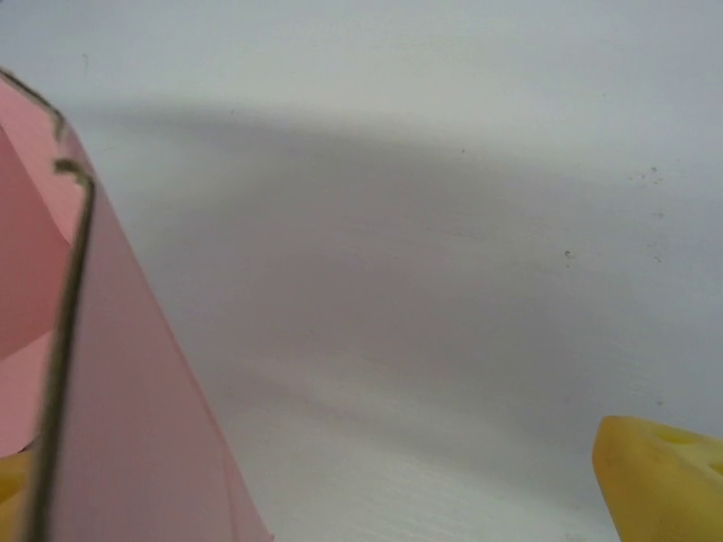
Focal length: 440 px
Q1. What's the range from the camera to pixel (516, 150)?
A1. around 10.8 in

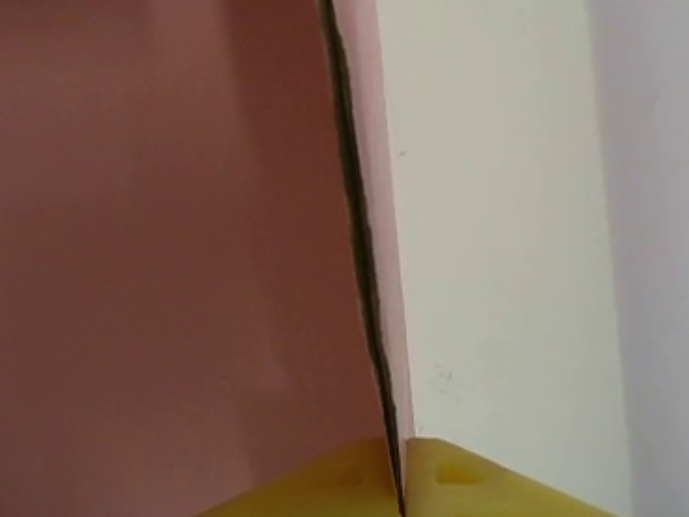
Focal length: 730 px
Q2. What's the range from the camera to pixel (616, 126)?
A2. around 20.3 in

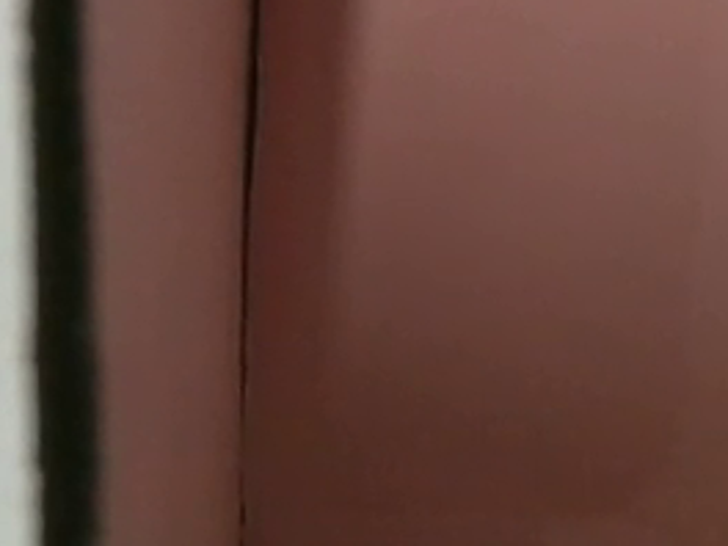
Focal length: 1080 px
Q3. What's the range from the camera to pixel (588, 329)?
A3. around 2.7 in

